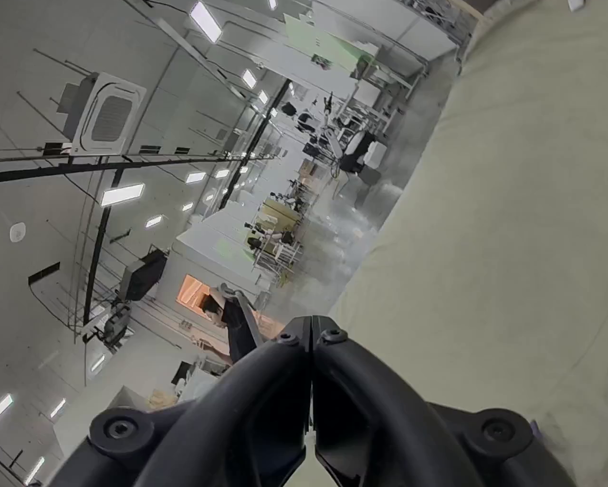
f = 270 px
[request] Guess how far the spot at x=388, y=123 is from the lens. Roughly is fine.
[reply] Maybe 131 in.
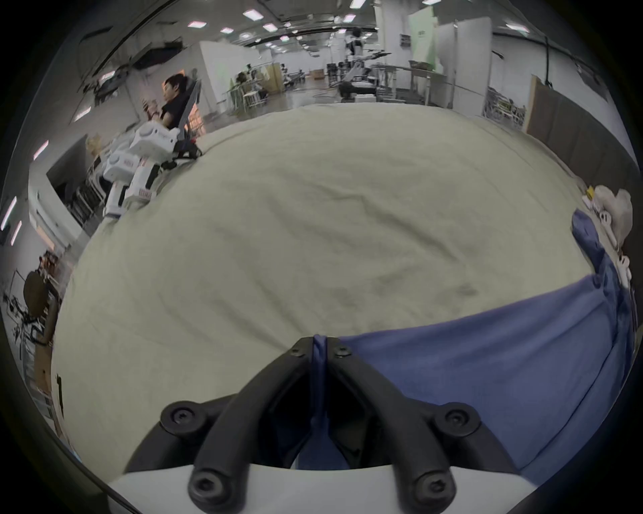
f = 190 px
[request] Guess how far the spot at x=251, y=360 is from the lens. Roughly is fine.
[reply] Maybe 5 in.
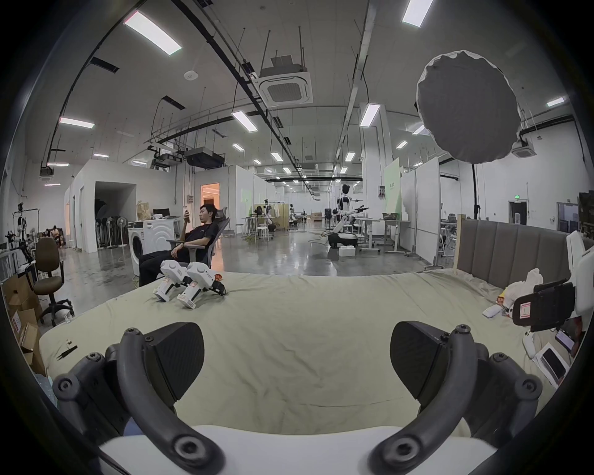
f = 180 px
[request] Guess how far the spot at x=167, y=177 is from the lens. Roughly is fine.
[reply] Maybe 227 in.
